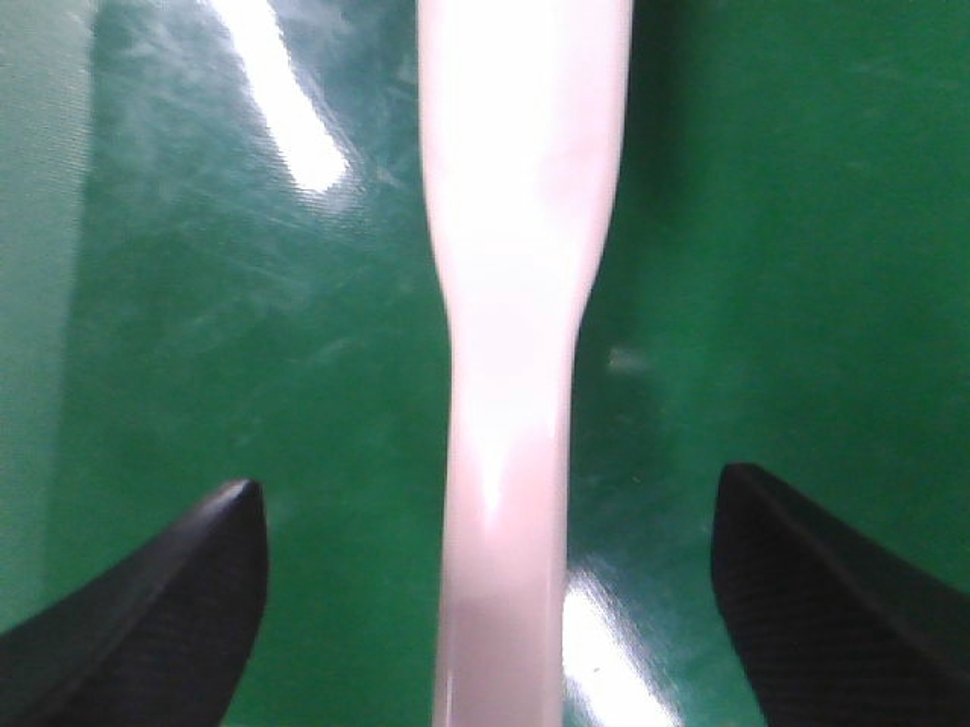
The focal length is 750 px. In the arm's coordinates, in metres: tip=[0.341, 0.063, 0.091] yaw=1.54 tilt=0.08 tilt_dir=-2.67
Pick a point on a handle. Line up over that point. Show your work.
Handle: at (506, 379)
Where the gripper would land: (491, 471)
Offset right in the picture ~ 0.003 m
Offset up in the picture ~ 0.016 m
Picture right, in the arm's axes = (cos(yaw), sin(yaw)) = (cos(1.54), sin(1.54)) = (0.031, 1.000)
Picture up, in the arm's axes = (-sin(yaw), cos(yaw)) = (-1.000, 0.031)
Move = offset right * picture right + offset up * picture up = 0.003 * (0.031, 1.000) + 0.016 * (-1.000, 0.031) = (-0.016, 0.003) m
Goal = tip + move = (0.341, 0.063) + (-0.016, 0.003) = (0.325, 0.066) m
Distance to move = sqrt((-0.016)**2 + 0.003**2) = 0.016 m
Lined up already (within 0.02 m)? 0.016 < 0.02, so yes
